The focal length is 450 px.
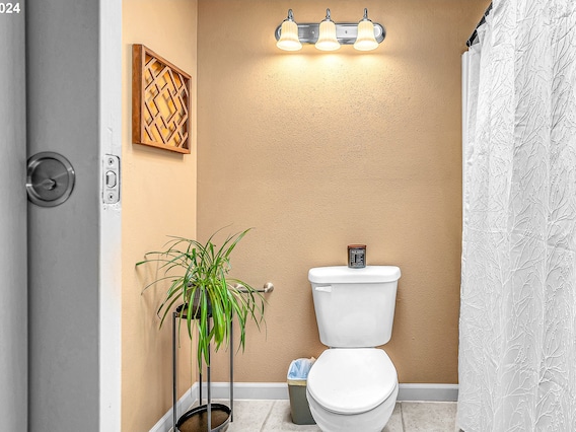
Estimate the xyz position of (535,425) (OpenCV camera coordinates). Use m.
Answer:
(0.63, 0.53, 1.12)

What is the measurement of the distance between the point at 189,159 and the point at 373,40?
3.71ft

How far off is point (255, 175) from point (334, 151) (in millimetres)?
453

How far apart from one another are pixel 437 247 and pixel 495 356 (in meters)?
0.97

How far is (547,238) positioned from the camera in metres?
1.09

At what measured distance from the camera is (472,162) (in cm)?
199

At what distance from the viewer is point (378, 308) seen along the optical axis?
7.25 ft

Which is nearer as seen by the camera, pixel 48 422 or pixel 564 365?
pixel 48 422

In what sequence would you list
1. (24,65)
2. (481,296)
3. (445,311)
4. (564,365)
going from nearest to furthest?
(24,65)
(564,365)
(481,296)
(445,311)

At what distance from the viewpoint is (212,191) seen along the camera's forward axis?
2497 millimetres

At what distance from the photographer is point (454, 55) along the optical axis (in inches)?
93.3

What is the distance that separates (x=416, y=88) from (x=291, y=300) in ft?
4.36

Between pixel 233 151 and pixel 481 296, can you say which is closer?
pixel 481 296

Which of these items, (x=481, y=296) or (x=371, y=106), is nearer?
(x=481, y=296)

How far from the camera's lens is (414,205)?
240 cm

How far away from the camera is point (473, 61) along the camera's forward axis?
2075mm

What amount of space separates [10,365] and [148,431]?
1843 mm

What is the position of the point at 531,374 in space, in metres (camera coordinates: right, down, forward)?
(0.65, 0.42, 1.18)

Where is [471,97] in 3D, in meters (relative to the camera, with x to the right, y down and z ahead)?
(0.84, -0.54, 2.04)

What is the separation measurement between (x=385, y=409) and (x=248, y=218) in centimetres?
119

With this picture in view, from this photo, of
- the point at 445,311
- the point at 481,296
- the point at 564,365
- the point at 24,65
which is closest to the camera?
the point at 24,65

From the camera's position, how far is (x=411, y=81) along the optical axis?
2392mm

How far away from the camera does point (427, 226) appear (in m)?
2.40
